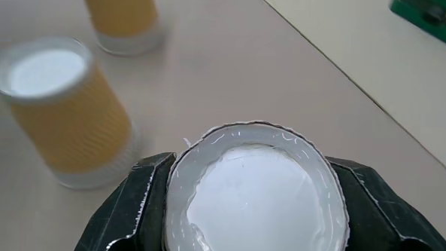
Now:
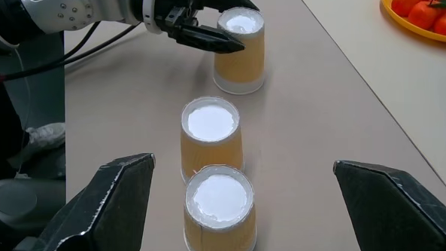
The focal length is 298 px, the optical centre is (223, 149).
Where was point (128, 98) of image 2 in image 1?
out of view
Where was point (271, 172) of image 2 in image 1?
[176, 142]
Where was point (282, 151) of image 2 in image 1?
[189, 114]
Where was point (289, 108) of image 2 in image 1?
[198, 62]
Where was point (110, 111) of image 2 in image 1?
out of view
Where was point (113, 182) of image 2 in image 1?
on the gripper
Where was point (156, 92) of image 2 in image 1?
hidden
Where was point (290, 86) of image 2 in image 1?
[198, 38]
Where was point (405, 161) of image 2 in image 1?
[346, 102]
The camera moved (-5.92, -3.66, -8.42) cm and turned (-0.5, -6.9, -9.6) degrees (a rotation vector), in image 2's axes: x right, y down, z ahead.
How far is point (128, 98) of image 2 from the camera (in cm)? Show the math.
In image 1: out of view, so can't triangulate
Depth ≈ 37.8 cm
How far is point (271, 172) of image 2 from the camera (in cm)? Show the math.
In image 1: (176, 142)
Lens distortion: small
Corrected for the turn = (176, 142) rotated by (0.5, 6.9, 9.6) degrees = (214, 135)
Shift in x = 214 - 271 = -57 px
Pixels from centre = 214 - 223 = -9 px
Depth = (focal length * move right - pixels from centre * move ahead) / shift = (298 * (-5.92) - (-9) * (-8.42)) / (-57) = (-1764.16 - 75.78) / (-57) = -1839.94 / (-57) = 32.3 cm
